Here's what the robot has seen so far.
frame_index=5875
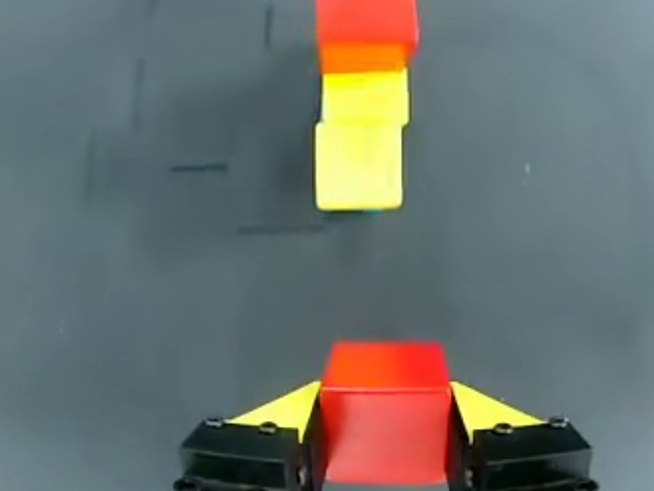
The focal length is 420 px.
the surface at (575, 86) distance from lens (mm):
227
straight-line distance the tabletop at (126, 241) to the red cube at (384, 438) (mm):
203
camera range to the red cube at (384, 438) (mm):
98
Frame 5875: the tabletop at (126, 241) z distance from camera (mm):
238
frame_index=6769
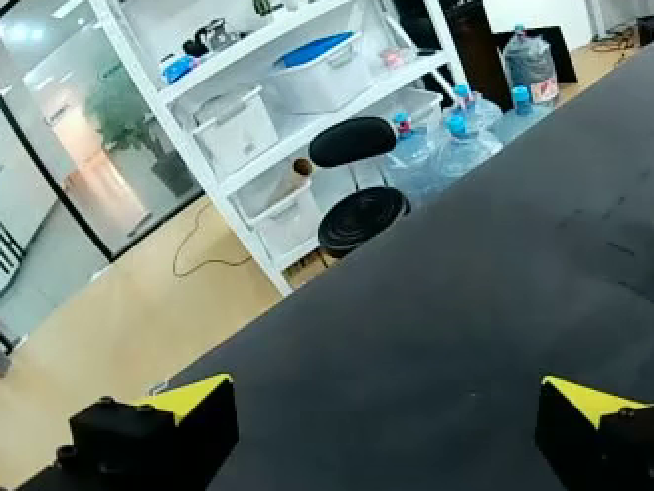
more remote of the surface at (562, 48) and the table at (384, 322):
surface at (562, 48)
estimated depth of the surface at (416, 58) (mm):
1657
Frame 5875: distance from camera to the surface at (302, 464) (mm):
79
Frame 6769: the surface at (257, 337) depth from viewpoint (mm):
496
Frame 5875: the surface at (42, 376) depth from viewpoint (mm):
244
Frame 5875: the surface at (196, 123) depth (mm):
234
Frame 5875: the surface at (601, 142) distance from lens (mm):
228
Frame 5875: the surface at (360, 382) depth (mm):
100
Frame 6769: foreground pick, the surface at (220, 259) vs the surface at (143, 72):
surface at (143, 72)
